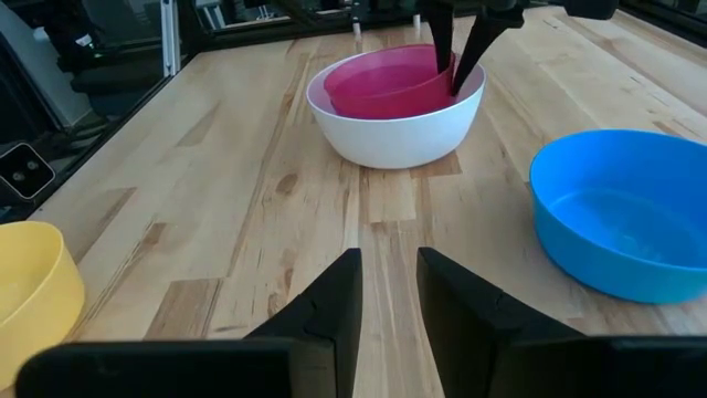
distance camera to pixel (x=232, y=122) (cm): 44.7
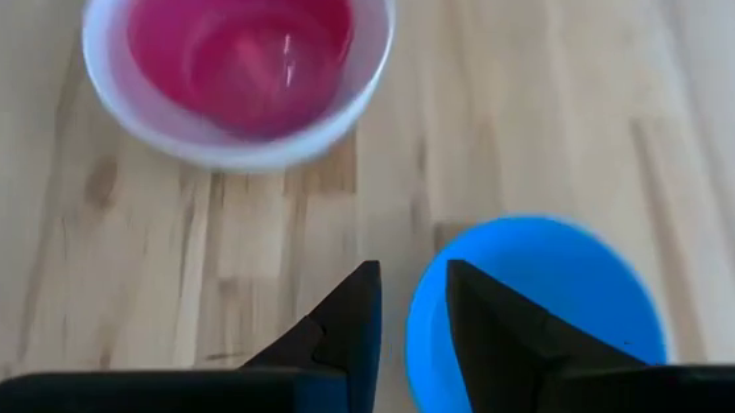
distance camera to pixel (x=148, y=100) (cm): 22.0
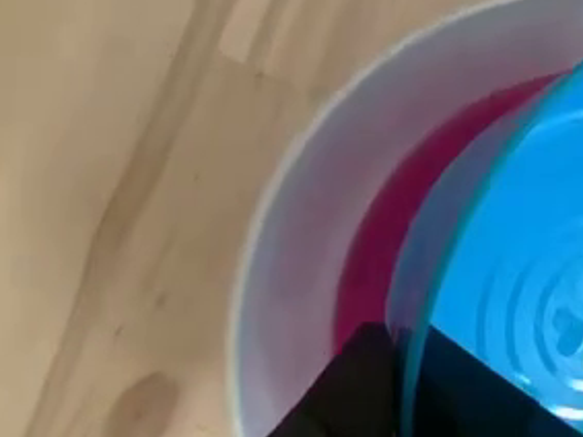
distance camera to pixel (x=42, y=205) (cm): 20.5
